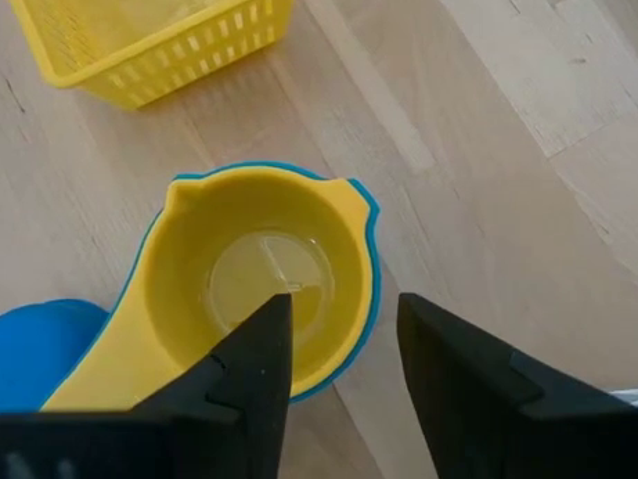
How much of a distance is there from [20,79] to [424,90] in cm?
20.4

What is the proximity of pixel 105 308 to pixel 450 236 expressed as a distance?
0.16m

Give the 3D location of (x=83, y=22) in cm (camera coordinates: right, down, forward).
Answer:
(-11.9, -10.9, 22.3)

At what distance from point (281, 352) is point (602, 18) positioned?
24.9cm

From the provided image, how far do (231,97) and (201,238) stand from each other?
83mm

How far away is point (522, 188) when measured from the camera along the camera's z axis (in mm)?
214

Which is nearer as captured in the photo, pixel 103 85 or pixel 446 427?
pixel 446 427

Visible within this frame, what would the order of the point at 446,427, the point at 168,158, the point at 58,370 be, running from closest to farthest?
the point at 446,427, the point at 58,370, the point at 168,158

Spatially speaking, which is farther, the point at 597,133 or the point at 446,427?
the point at 597,133

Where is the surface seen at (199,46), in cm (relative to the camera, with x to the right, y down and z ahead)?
(-5.0, -8.1, 18.8)

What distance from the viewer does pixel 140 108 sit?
8.71 inches

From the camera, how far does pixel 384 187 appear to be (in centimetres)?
21.4

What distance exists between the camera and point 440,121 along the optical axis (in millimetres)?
220

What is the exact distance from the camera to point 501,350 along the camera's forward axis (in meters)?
0.08

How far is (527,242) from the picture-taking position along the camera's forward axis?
20.9cm

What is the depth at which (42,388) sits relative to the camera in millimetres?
166

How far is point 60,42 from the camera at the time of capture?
0.600 ft

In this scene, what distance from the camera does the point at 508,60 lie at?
225 mm

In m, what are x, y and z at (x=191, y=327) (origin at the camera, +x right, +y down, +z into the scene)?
(-0.049, 0.034, 0.173)

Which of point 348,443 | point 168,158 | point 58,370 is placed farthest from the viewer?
point 168,158

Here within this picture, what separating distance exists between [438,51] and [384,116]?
44 mm

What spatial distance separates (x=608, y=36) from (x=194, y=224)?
0.22m

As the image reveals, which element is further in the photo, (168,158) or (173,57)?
(168,158)
